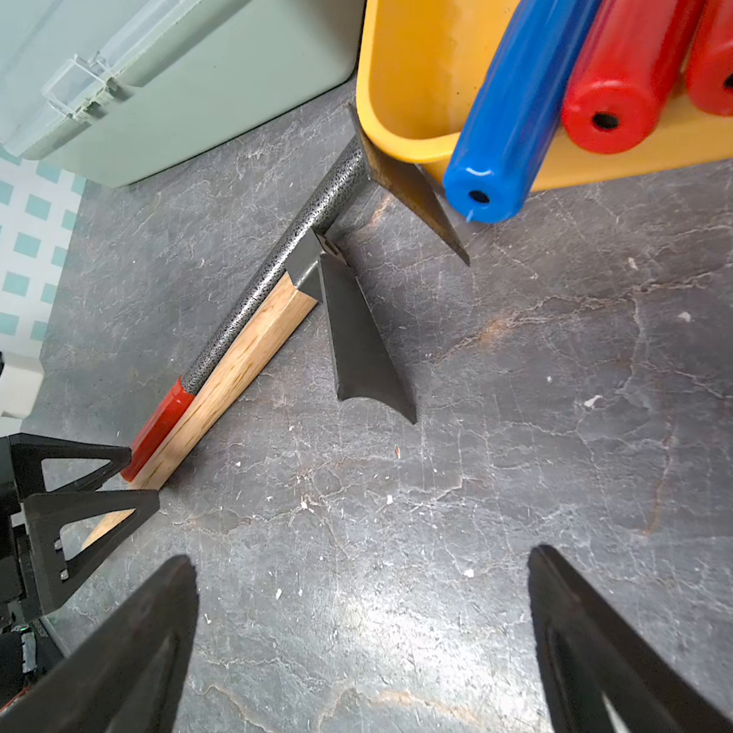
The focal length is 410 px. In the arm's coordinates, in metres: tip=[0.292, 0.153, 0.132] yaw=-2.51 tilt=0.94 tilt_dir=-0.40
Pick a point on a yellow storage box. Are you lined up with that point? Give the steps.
Yellow storage box: at (402, 63)
Going straight down, the gripper lands at: (511, 542)
Offset right in the picture: about -0.017 m
Offset up in the picture: about 0.224 m
Picture right, in the arm's axes = (cos(yaw), sin(yaw)) = (cos(-2.51), sin(-2.51)) = (-0.807, -0.590)
Picture up, in the arm's axes = (-sin(yaw), cos(yaw)) = (0.590, -0.807)
Move = offset right * picture right + offset up * picture up = -0.017 * (-0.807, -0.590) + 0.224 * (0.590, -0.807) = (0.146, -0.171) m
New position = tip + move = (0.292, 0.153) + (0.146, -0.171) = (0.438, -0.018) m
Distance to move = sqrt(0.146^2 + (-0.171)^2) = 0.225 m
Lined up (within 0.02 m)? 0.225 >= 0.02, so no
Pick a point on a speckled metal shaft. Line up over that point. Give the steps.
Speckled metal shaft: at (256, 294)
Going straight down, the gripper lands at: (511, 542)
Offset right in the picture: about -0.156 m
Offset up in the picture: about 0.148 m
Picture right, in the arm's axes = (cos(yaw), sin(yaw)) = (cos(-2.51), sin(-2.51)) = (-0.807, -0.590)
Picture up, in the arm's axes = (-sin(yaw), cos(yaw)) = (0.590, -0.807)
Move = offset right * picture right + offset up * picture up = -0.156 * (-0.807, -0.590) + 0.148 * (0.590, -0.807) = (0.213, -0.027) m
New position = tip + move = (0.292, 0.153) + (0.213, -0.027) = (0.505, 0.126) m
Distance to move = sqrt(0.213^2 + (-0.027)^2) = 0.215 m
Lined up to begin with (within 0.02 m)? 0.215 >= 0.02, so no
